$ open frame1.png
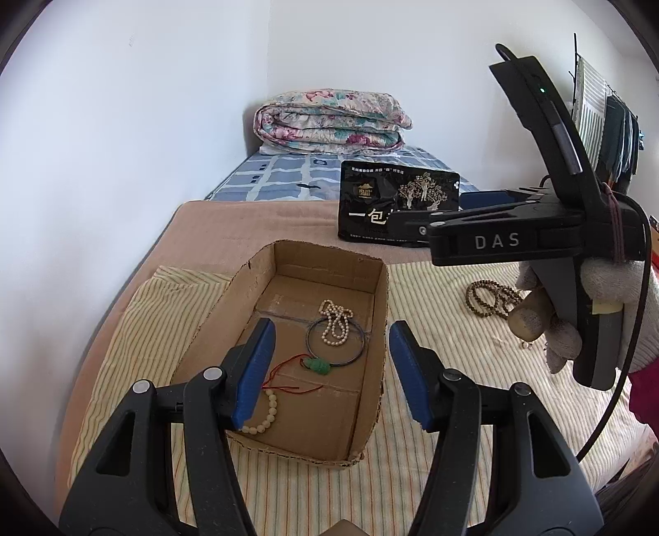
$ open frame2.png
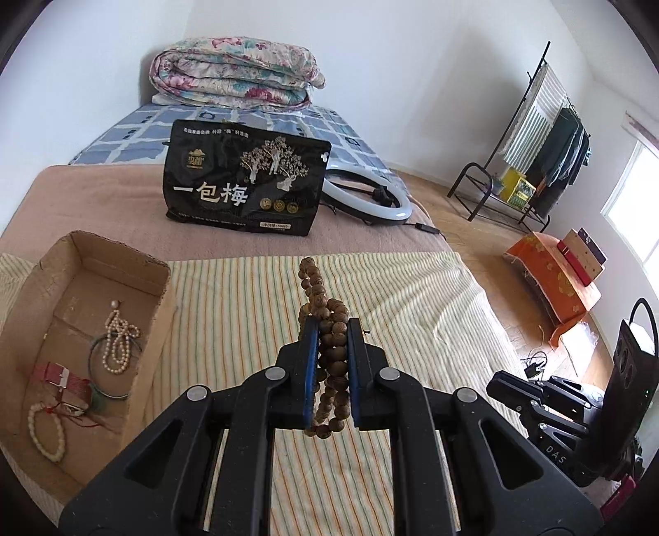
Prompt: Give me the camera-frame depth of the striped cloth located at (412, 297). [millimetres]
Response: 379 mm

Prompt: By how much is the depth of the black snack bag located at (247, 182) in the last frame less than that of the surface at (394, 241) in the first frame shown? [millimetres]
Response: 143 mm

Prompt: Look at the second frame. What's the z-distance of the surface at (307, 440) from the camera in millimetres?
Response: 195 mm

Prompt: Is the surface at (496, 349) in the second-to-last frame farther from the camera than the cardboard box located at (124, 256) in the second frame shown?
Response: yes

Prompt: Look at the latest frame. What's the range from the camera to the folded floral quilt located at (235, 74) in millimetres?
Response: 761 mm

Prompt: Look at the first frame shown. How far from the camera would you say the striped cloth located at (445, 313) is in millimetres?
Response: 337 mm

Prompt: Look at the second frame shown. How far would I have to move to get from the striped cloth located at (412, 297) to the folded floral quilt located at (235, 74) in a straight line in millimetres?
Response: 1017 mm

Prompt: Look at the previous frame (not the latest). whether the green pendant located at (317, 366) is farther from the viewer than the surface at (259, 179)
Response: no

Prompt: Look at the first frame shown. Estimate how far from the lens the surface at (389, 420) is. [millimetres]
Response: 215 mm

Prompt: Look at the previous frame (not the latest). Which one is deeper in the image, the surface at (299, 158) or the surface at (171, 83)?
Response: the surface at (299, 158)

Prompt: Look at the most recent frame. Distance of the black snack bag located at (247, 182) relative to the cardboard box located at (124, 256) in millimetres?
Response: 198 mm

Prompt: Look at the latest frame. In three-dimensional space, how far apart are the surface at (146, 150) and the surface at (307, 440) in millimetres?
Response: 663 mm

